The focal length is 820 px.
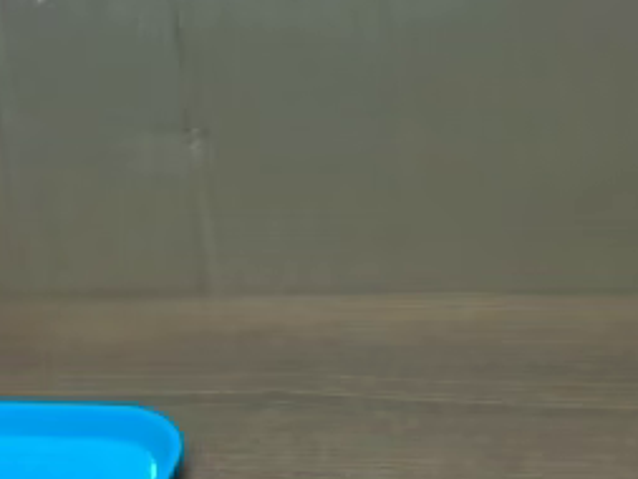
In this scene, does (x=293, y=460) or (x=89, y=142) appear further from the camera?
(x=89, y=142)

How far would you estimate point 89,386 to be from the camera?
0.506 meters

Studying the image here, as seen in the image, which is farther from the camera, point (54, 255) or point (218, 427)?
point (54, 255)

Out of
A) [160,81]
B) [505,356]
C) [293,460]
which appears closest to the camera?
[293,460]

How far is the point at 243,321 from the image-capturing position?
582 millimetres

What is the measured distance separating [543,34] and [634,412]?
25.7 cm

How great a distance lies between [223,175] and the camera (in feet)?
2.002

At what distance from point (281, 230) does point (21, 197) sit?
0.201 m

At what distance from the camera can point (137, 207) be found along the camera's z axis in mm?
625

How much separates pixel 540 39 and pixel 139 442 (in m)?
0.364

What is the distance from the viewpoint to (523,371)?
498 mm

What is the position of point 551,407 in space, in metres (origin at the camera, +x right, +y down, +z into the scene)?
(0.133, 0.096, 0.460)

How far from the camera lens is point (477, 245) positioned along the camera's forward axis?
0.607 m

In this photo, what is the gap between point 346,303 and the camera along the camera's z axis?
1.976 feet

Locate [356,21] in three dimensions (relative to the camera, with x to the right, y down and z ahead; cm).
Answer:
(2.6, -14.5, 56.5)

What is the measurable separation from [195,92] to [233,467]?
285 mm

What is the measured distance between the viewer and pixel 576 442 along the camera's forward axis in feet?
1.398

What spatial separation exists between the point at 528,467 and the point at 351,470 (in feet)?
0.296

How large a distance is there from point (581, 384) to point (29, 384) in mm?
340

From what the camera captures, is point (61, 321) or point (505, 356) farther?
point (61, 321)

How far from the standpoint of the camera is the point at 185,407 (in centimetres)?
47.8

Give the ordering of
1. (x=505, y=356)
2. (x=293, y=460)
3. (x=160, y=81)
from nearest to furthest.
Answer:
(x=293, y=460) → (x=505, y=356) → (x=160, y=81)

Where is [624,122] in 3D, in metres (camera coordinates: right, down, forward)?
(0.210, -0.080, 0.568)
